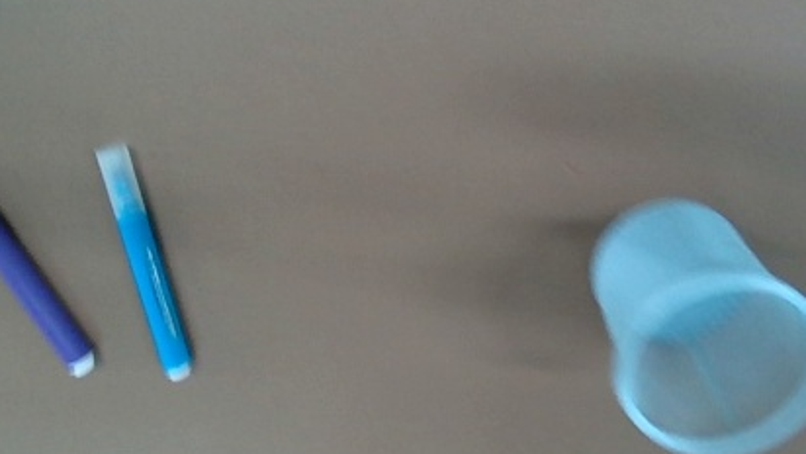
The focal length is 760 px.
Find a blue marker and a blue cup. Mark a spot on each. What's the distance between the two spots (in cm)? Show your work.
Blue marker: pixel (134, 222), depth ≈ 39.0 cm
Blue cup: pixel (724, 355), depth ≈ 38.8 cm
Offset across the image ≈ 31.2 cm
Depth offset = 39.0 - 38.8 = 0.2 cm
Distance = sqrt(offset across the image^2 + depth offset^2) = sqrt(31.2^2 + 0.2^2) = 31.2 cm
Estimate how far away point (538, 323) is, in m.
0.421
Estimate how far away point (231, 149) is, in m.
0.381
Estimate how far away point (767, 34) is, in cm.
35.5
